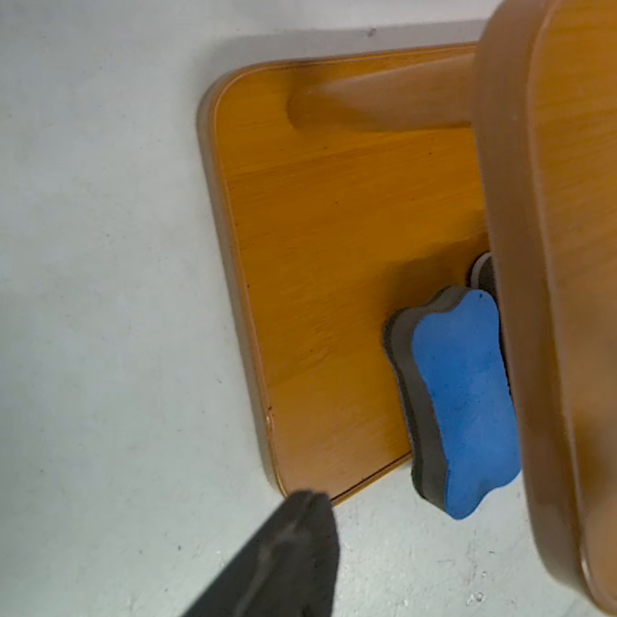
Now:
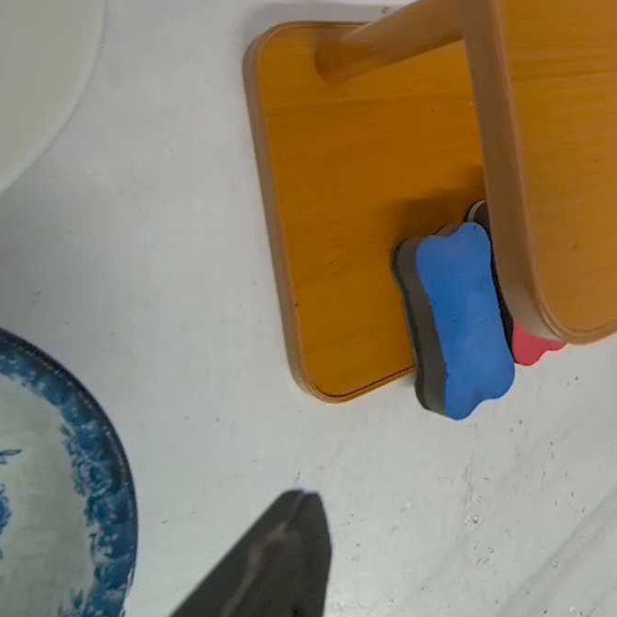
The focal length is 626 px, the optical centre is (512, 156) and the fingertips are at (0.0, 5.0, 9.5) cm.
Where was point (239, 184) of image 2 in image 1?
[197, 267]
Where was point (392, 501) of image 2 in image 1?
[387, 597]
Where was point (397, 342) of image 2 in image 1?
[391, 429]
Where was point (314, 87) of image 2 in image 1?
[287, 142]
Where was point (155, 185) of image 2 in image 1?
[87, 282]
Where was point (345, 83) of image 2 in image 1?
[325, 136]
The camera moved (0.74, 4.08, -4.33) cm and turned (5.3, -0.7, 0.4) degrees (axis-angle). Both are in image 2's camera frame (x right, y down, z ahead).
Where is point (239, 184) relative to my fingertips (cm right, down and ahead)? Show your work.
Match in image 1: (197, 267)
Lens distortion: small
Corrected for the turn = (197, 267) rotated by (-5.3, 0.7, -0.4) degrees = (201, 329)
Parallax in y = 329 − 184 = 145 px
Pixels from centre = 329 − 156 = 173 px
Depth = (focal length × move down − pixels from centre × move ahead) ÷ parallax = (626 × 4.08 − 173 × (-4.33)) ÷ 145 = (2554.08 − (-749.09)) ÷ 145 = 3303.17 ÷ 145 = 22.8 cm
Right of the camera = (x − centre x) × depth ÷ focal length = (239 − 512) × 22.8 ÷ 626 = -9.9 cm
Down from the camera = (y − centre y) × depth ÷ focal length = (184 − 156) × 22.8 ÷ 626 = 1.0 cm
Offset = (right, down, depth) − fingertips = (-9.9, 1.0, 22.8) − (0.0, 5.0, 9.5) = (-9.9, -4.0, 13.3) cm
If I closed now, would that point be between the fingertips? no
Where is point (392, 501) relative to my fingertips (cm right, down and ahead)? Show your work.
Match in image 1: (387, 597)
Lens distortion: small
Corrected for the turn = (387, 597) rotated by (-5.3, 0.7, -0.4) degrees = (389, 690)
Parallax in y = 690 − 501 = 189 px
Pixels from centre = 690 − 156 = 534 px
Depth = (focal length × move down − pixels from centre × move ahead) ÷ parallax = (626 × 4.08 − 534 × (-4.33)) ÷ 189 = (2554.08 − (-2312.22)) ÷ 189 = 4866.3 ÷ 189 = 25.7 cm
Right of the camera ≈ -4.9 cm
Down from the camera ≈ 13.3 cm
Offset = (right, down, depth) − fingertips = (-4.9, 13.3, 25.7) − (0.0, 5.0, 9.5) = (-4.9, 8.3, 16.2) cm
If I closed now, would that point be between the fingertips? no
